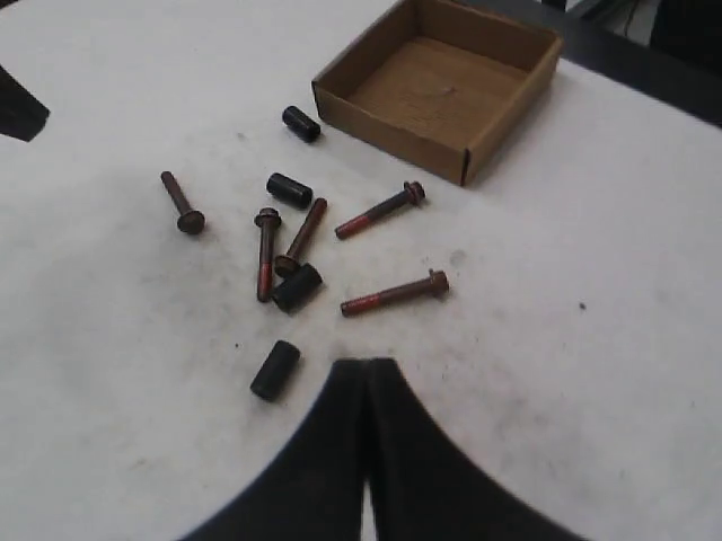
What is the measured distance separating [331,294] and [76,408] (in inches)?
6.92

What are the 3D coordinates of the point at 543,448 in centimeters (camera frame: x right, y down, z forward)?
(10.1, 11.2, 31.0)

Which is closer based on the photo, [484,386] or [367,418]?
[367,418]

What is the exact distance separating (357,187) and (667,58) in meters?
0.297

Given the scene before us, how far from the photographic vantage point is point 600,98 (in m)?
0.464

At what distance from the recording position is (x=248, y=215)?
0.433m

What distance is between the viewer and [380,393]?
3.87 inches

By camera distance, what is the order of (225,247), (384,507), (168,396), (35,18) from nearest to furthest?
(384,507) → (168,396) → (225,247) → (35,18)

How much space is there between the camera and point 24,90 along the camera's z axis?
12.32 inches

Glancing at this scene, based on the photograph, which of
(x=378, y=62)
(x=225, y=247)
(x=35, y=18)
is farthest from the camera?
(x=35, y=18)

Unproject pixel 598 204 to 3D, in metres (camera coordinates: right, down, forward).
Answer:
(0.170, -0.030, 0.401)

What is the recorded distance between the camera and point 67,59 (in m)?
0.588

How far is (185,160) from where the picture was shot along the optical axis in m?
0.478

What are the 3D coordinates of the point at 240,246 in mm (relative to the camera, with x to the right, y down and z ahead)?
(-91, 0, 416)

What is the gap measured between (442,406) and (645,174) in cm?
23.3

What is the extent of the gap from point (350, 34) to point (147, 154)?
233mm

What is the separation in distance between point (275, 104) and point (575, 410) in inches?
14.06

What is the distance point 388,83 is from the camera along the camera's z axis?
1.667 ft

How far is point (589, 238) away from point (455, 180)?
10.4 centimetres

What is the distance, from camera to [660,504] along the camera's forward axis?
0.289m

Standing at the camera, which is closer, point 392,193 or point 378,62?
point 392,193

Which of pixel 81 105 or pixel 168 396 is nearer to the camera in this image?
pixel 168 396

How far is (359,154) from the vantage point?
459 millimetres
